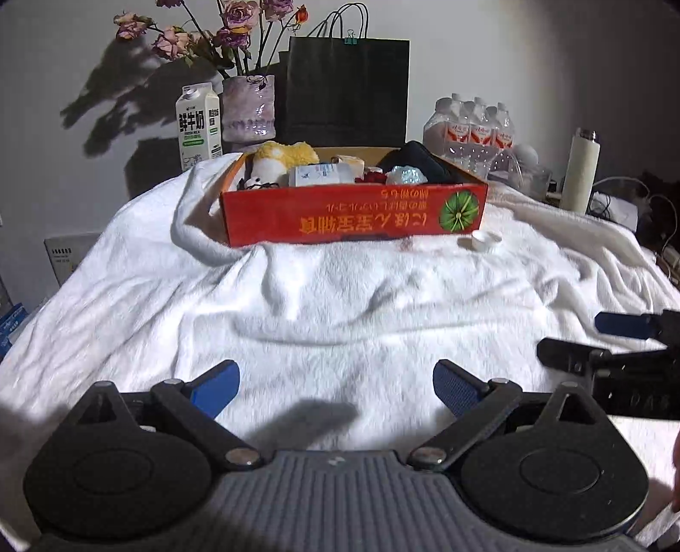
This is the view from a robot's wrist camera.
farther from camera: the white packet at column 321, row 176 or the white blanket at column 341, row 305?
the white packet
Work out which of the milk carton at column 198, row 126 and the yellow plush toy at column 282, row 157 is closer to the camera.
the yellow plush toy
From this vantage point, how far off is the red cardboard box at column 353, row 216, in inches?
about 13.9 in
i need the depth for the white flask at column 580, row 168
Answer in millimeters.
about 471 mm
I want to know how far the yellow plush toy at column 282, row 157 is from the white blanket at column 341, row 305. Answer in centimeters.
about 27.8 cm
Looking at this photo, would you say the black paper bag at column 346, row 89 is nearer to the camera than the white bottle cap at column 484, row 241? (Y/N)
N
